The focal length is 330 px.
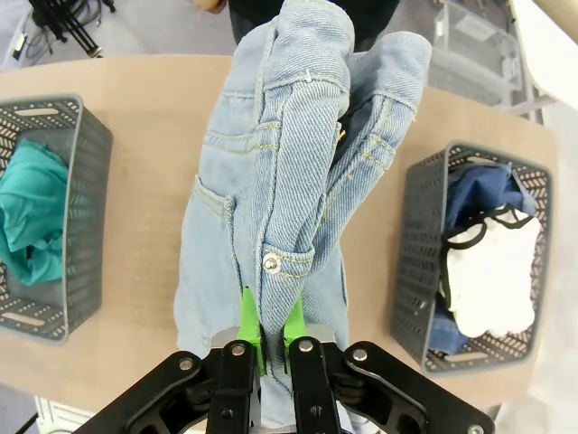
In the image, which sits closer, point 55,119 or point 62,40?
point 55,119

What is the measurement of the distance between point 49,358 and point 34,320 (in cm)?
9.7

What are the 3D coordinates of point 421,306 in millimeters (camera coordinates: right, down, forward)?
(172, 107, 396)

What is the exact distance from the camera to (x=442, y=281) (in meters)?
0.338

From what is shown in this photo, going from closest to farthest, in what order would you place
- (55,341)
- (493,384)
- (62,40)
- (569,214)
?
(55,341) → (493,384) → (62,40) → (569,214)

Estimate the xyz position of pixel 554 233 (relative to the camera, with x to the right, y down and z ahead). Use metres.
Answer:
(0.557, 0.019, 0.530)

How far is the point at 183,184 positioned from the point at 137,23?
138.2 cm

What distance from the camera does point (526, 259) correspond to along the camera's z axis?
384 mm

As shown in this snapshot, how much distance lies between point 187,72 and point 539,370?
80.96 inches

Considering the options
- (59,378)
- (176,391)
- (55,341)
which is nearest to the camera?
(176,391)

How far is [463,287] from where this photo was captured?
34.6cm

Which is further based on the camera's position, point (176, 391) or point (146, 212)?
point (146, 212)

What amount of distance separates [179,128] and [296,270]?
40.3 centimetres

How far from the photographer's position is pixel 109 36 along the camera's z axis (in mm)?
1266

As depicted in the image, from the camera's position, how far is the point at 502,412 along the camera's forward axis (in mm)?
1411

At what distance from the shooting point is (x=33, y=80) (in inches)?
16.36

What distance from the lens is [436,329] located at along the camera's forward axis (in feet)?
1.320

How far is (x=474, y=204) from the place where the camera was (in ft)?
1.249

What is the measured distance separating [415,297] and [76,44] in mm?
1777

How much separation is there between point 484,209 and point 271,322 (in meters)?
0.365

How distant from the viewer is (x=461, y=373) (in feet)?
1.221

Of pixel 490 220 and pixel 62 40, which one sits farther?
pixel 62 40

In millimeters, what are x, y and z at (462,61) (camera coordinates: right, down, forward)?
(845, -791, 1303)
